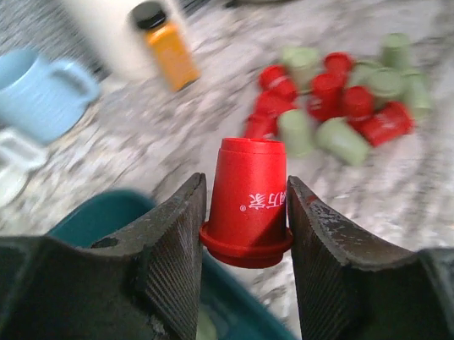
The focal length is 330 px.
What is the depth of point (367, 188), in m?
0.301
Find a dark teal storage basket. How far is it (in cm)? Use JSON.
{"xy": [96, 222], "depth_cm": 28.4}
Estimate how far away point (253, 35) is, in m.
0.477
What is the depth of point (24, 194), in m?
0.384
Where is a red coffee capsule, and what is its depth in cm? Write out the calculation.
Position in the image: (248, 209)
Edge pixels: (246, 138), (246, 267)
Span in the image = 267 - 138 = 129 px
Real span: about 4.4 cm
Distance = focal length * real span / span in the image = 330 * 4.4 / 129 = 11.3 cm
